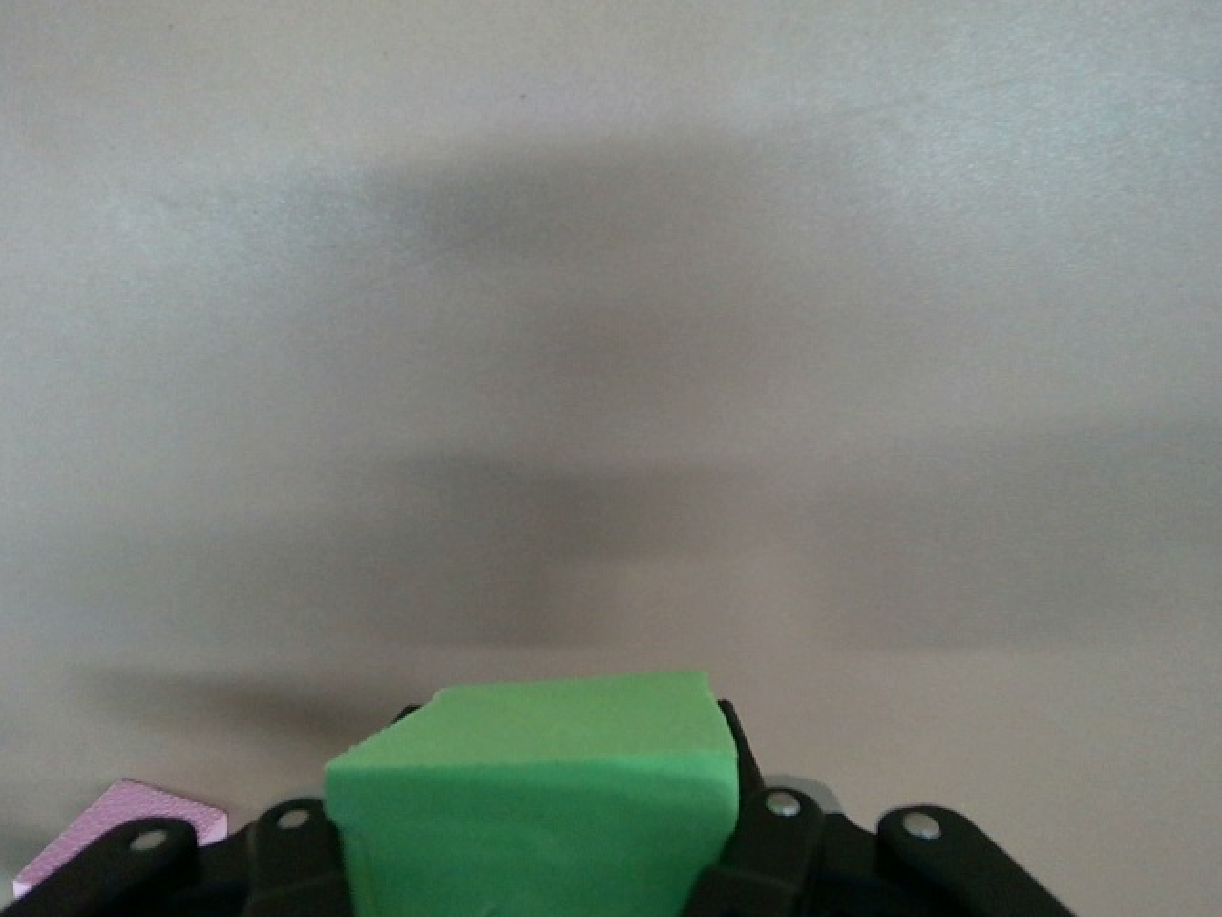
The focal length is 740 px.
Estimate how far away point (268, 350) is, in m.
0.271
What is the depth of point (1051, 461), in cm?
23.3
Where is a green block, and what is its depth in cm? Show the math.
Position in the image: (541, 797)
Endpoints: (325, 794), (737, 794)
Span in the image = 737 - 325 = 412 px
Real span ≈ 6.0 cm
Distance = focal length × real span / span in the image = 740 × 6.0 / 412 = 10.8 cm
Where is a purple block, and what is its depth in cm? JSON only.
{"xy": [128, 801], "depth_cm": 36.3}
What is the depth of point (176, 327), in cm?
27.5
